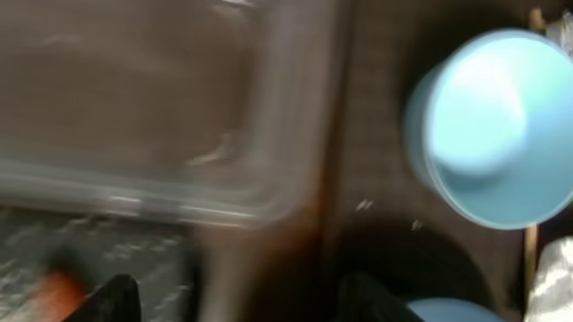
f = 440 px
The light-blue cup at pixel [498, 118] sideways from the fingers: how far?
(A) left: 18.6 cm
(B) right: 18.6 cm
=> B
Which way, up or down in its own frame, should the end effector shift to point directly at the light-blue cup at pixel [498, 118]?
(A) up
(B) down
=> B
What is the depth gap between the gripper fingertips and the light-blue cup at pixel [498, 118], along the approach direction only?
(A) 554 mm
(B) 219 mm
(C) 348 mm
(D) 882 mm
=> B
